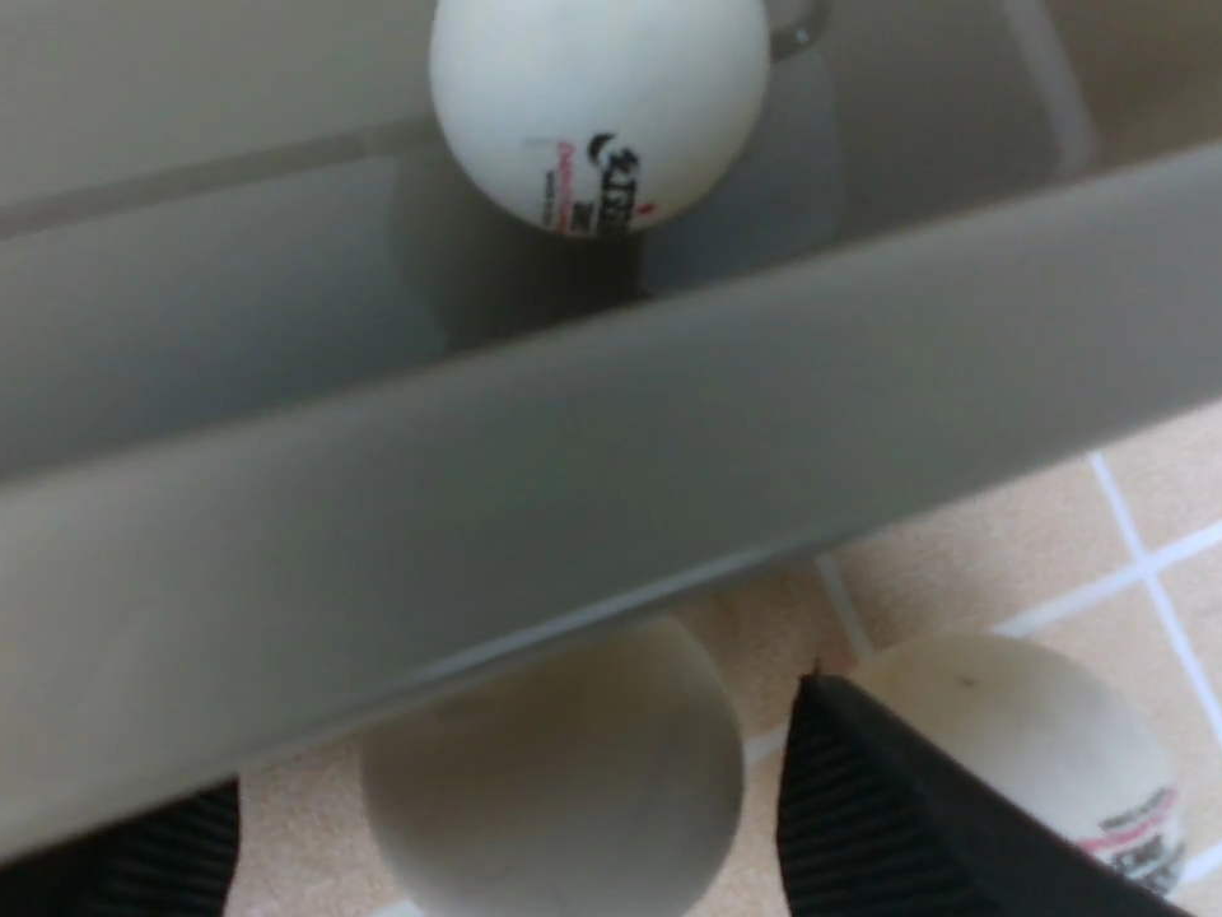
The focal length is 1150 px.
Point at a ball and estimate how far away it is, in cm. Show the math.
Position in the image: (595, 91)
Edges: (438, 119), (756, 119)
Apparent span = 756 - 438 = 318 px
True span ≈ 3.7 cm
Depth = focal length · true span / apparent span = 1150 · 3.7 / 318 = 13.4 cm
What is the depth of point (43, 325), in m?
0.138
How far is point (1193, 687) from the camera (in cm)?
16.8
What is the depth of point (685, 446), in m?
0.057
